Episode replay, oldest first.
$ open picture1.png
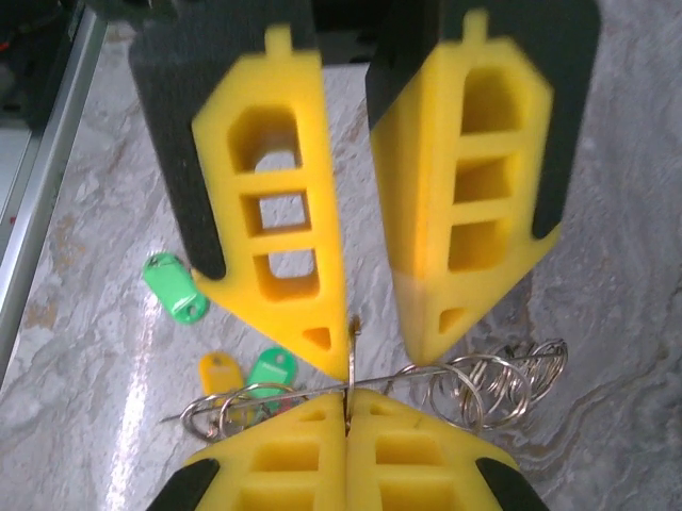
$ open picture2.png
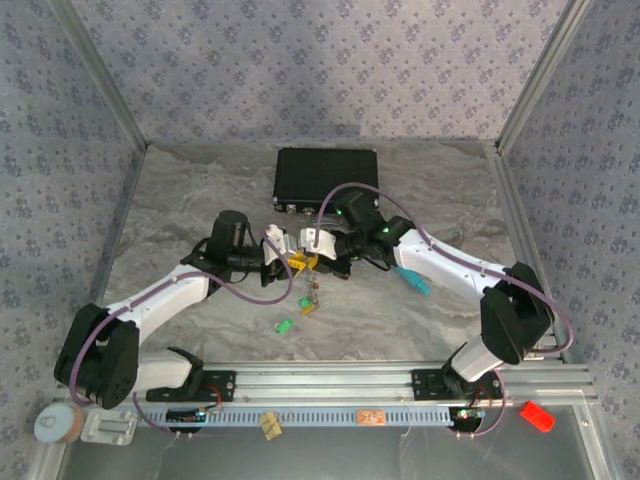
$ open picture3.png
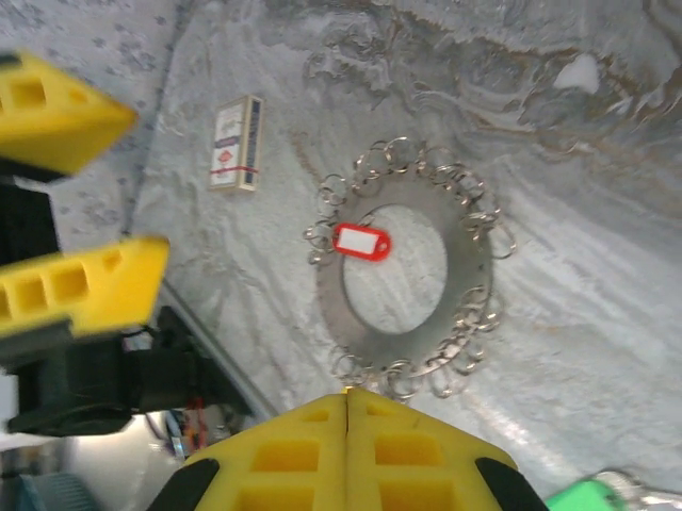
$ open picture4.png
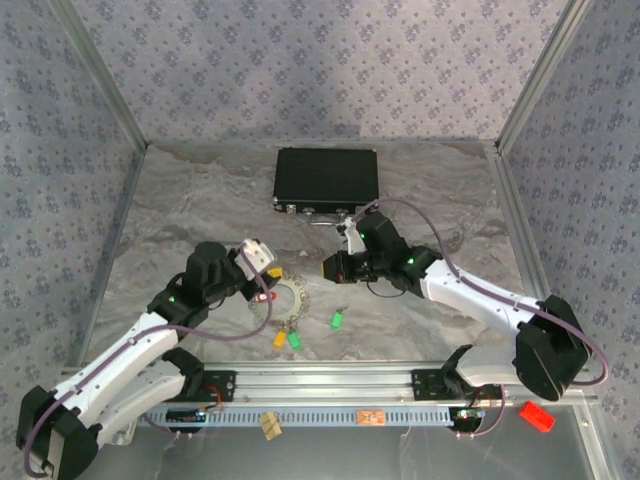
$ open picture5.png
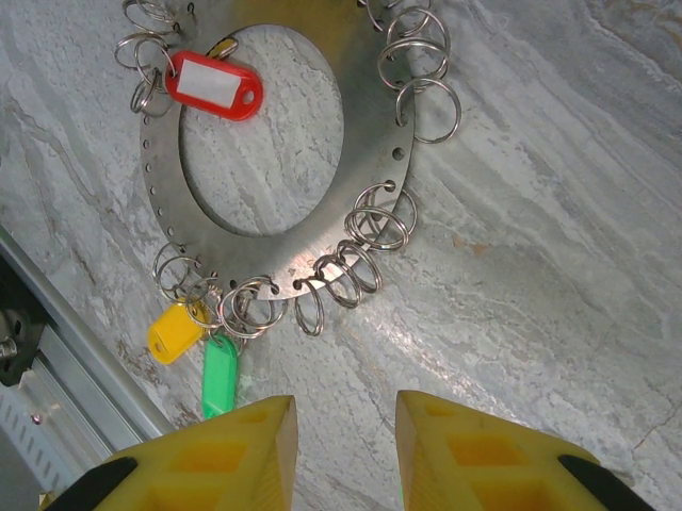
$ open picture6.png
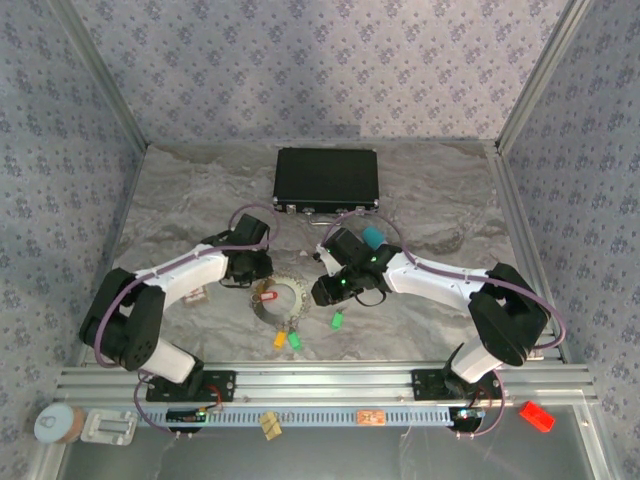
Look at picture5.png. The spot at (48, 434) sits 28.1 cm from the camera.
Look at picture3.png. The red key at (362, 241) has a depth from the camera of 28.9 cm.
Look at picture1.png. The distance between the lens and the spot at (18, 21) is 28.7 cm.
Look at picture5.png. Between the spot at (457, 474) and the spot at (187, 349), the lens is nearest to the spot at (457, 474).
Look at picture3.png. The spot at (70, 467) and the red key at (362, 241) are 75.2 cm apart.
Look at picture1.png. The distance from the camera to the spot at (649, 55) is 33.8 cm.
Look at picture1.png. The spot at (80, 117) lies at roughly 28.9 cm from the camera.
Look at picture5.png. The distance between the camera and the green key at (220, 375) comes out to 19.5 cm.
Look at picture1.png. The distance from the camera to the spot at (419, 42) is 6.7 cm.
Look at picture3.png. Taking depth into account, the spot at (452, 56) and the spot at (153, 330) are 44.3 cm apart.
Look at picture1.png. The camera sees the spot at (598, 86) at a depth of 32.3 cm.
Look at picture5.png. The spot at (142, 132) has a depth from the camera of 20.8 cm.
